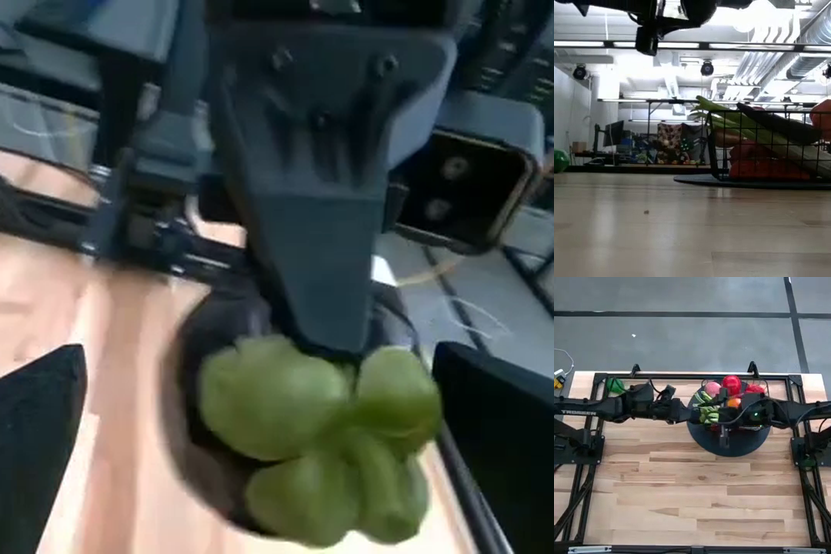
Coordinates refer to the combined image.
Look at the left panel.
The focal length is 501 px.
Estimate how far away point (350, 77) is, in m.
0.119
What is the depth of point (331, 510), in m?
0.107
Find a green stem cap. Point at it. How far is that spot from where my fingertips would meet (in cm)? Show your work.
Where the fingertips would meet: pixel (269, 362), depth ≈ 10.9 cm
Green stem cap: pixel (317, 424), depth ≈ 10.3 cm
Ahead = object depth − fingertip depth = 10.3 − 10.9 = -0.6 cm
Right of the fingertips ≈ 0.9 cm
Down from the fingertips ≈ 1.2 cm
Total distance = √(ahead² + right² + down²) = √((-0.6)² + 0.9² + 1.2²) = 1.6 cm
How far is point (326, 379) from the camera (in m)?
0.103
